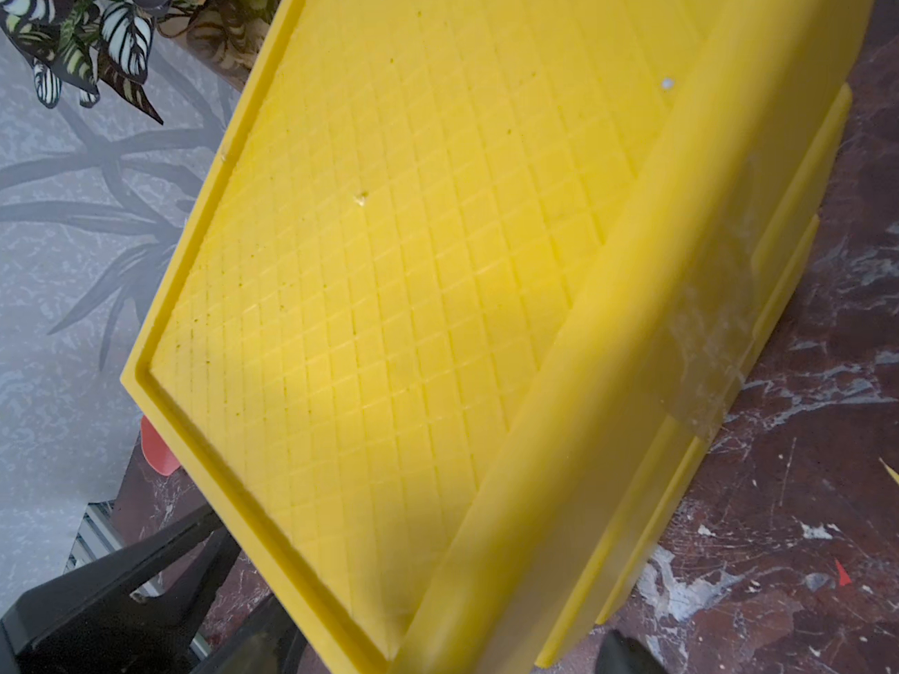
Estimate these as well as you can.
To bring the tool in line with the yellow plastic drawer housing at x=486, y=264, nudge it right.
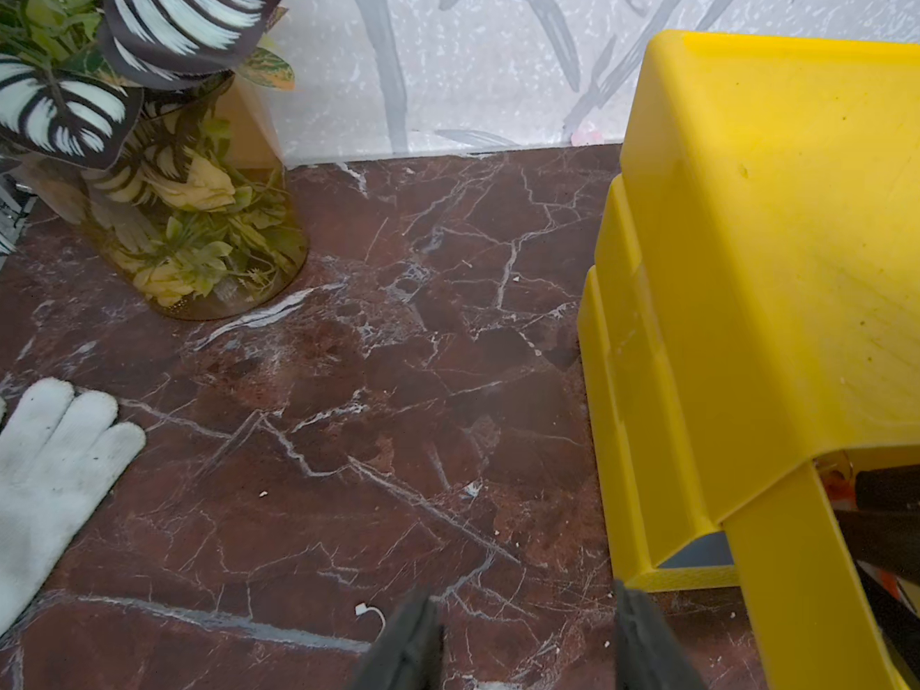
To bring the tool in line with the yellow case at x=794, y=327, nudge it right.
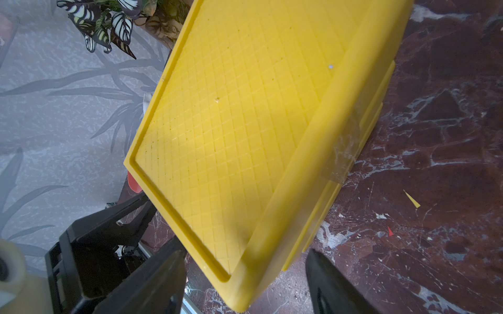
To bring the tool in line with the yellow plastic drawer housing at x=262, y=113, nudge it right.
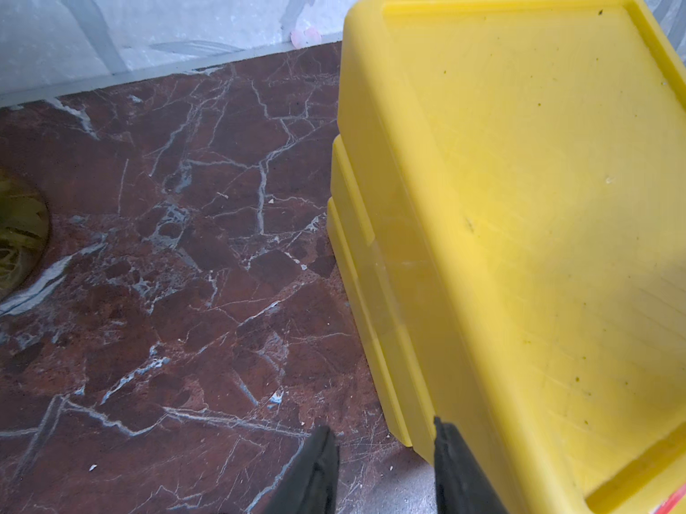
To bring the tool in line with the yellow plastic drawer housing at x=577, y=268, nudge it right.
